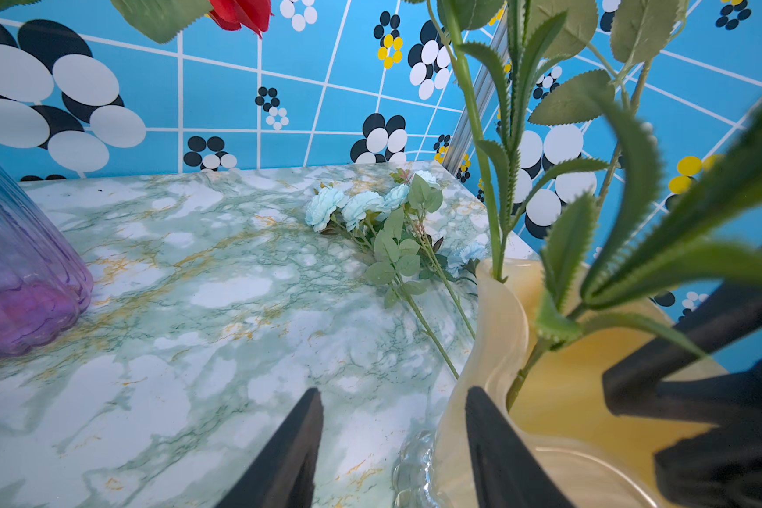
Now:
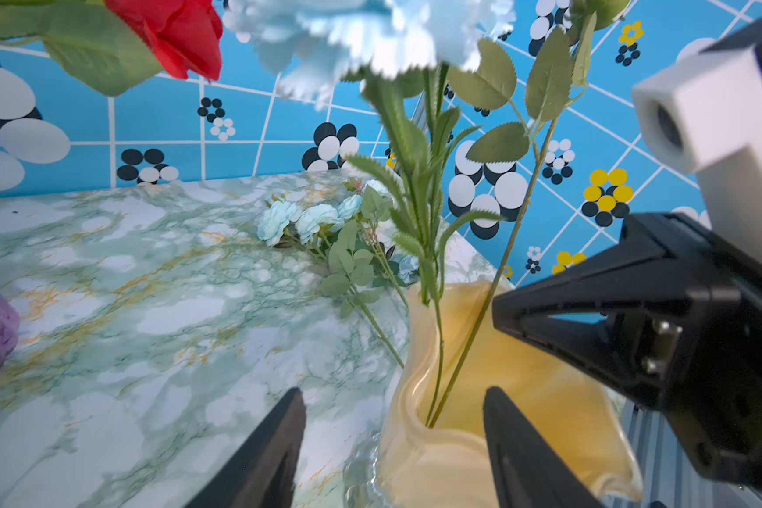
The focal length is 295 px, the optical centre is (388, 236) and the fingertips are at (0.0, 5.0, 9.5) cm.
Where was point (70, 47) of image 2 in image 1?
out of view
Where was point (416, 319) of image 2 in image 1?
[490, 300]
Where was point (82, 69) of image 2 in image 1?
[141, 18]
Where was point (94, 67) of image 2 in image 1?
[150, 13]
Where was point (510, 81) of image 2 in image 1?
[589, 21]
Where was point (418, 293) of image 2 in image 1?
[489, 272]
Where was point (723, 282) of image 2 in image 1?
out of view
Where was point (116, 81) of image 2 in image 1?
[169, 25]
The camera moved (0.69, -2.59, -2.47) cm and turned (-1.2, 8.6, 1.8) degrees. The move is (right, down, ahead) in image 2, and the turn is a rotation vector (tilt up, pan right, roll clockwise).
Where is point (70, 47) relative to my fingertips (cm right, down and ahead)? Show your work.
In image 1: out of view, so can't triangulate
Depth by eye ≈ 15.9 cm
Right of the camera ≈ -17.3 cm
Down from the camera ≈ -9.5 cm
From the fingertips = (right, down, depth) − fingertips = (-17.3, -9.5, 15.9) − (0.0, 5.0, 9.5) = (-17.3, -14.5, 6.4) cm
Would the fingertips close on that exact spot? no
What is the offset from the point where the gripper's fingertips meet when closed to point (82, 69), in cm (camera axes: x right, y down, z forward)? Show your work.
In image 1: (141, 18)
Lens distortion: small
Without the rotation = (141, 18) rotated by (1.2, -8.6, -1.8) degrees = (40, -18)
Parallax in y = -18 − 69 = -87 px
Pixels from centre = -18 − 236 = -254 px
Depth = (focal length × move down − pixels from centre × move ahead) ÷ parallax = (295 × (-2.59) − (-254) × (-2.47)) ÷ (-87) = (-764.05 − 627.38) ÷ (-87) = -1391.43 ÷ (-87) = 16.0 cm
Right of the camera ≈ -16.7 cm
Down from the camera ≈ -8.5 cm
From the fingertips = (right, down, depth) − fingertips = (-16.7, -8.5, 16.0) − (0.0, 5.0, 9.5) = (-16.7, -13.5, 6.5) cm
Would the fingertips close on that exact spot? no
